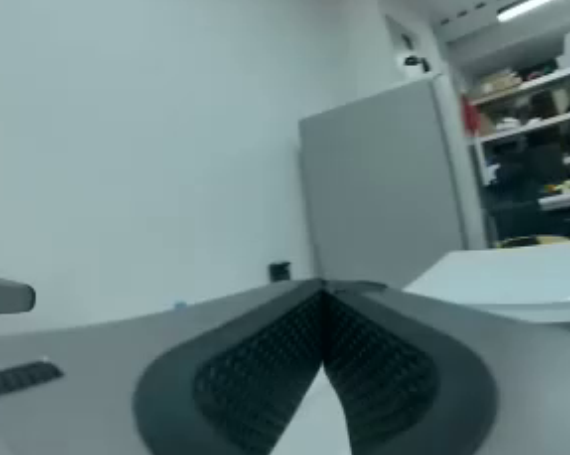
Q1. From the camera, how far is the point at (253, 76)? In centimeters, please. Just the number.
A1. 105.9

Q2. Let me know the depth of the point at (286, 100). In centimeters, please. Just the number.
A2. 116.6

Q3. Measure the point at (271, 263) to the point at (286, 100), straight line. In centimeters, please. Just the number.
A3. 65.2

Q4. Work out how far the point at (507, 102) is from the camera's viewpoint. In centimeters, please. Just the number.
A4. 277.9

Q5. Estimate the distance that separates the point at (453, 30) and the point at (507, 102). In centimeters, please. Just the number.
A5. 112.1

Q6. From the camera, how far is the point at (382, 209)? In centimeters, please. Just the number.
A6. 90.9

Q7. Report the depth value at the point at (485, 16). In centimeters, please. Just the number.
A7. 242.0

